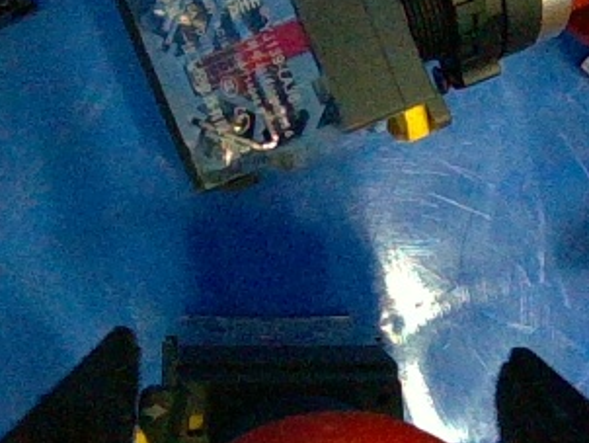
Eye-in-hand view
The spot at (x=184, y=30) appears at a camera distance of 0.109 metres.
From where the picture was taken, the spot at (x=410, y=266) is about 0.144 metres away.
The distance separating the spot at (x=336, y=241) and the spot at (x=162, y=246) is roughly 0.031 metres.
